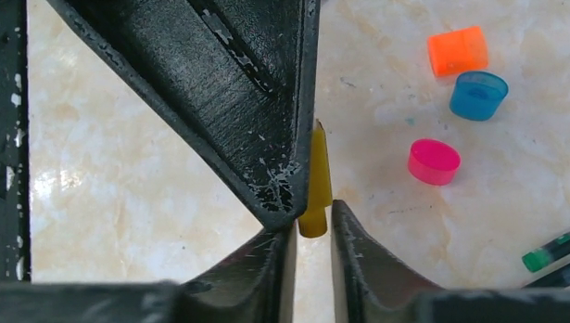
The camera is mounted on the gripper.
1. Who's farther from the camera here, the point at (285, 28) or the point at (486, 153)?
point at (486, 153)
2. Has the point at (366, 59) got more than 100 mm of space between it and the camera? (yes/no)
yes
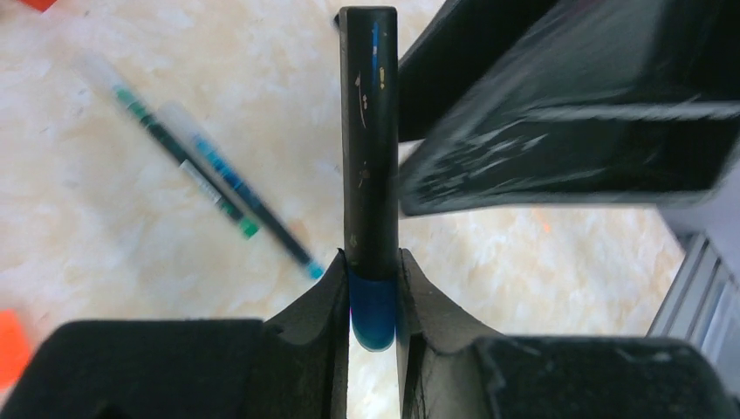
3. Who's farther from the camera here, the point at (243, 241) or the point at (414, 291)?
point at (243, 241)
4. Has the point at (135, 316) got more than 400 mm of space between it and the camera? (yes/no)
no
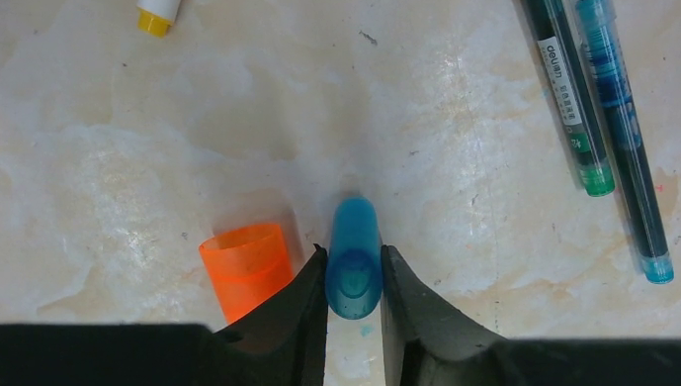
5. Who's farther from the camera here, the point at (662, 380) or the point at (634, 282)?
point at (634, 282)
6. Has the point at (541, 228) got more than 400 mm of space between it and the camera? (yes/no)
no
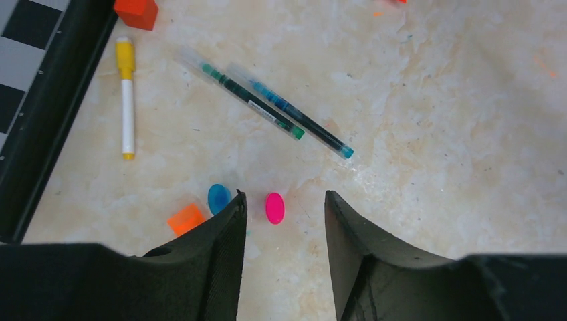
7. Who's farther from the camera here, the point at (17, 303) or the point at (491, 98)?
point at (491, 98)
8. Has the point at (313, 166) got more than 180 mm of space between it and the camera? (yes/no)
yes
